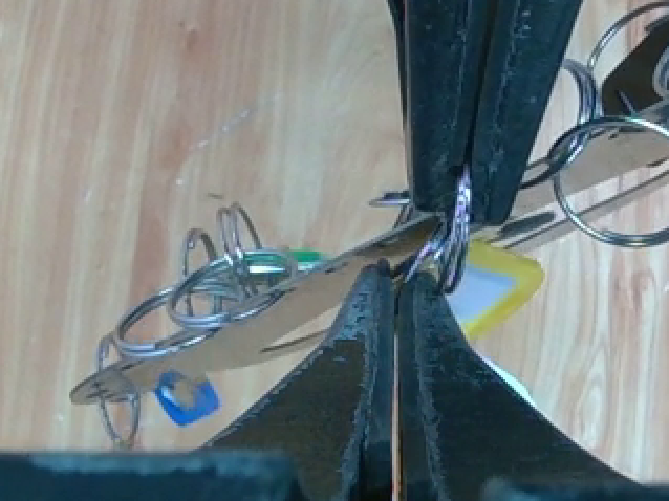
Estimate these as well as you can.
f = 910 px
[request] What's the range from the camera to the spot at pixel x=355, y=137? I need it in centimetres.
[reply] 39.3
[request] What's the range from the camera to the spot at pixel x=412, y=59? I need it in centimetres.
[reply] 11.2
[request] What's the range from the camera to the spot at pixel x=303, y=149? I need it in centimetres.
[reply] 39.5
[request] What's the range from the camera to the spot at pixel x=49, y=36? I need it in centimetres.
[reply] 41.4
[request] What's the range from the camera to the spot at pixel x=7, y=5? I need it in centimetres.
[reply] 41.7
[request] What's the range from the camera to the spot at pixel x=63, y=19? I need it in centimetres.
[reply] 41.4
